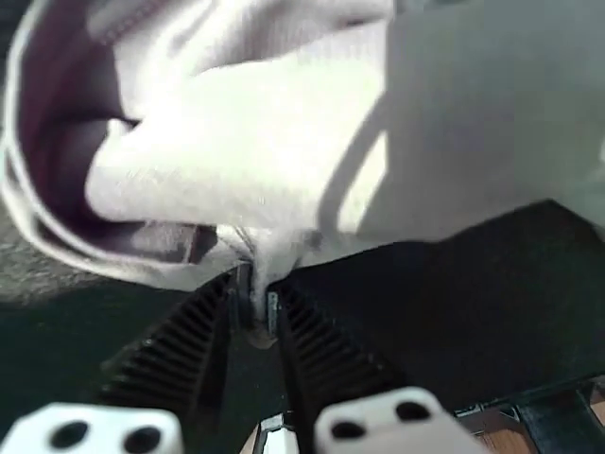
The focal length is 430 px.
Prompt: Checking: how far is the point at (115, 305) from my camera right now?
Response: 17 cm.

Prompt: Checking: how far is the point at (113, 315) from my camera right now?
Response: 17 cm.

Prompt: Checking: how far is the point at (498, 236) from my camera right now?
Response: 16 cm.

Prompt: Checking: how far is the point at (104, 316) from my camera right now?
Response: 17 cm.

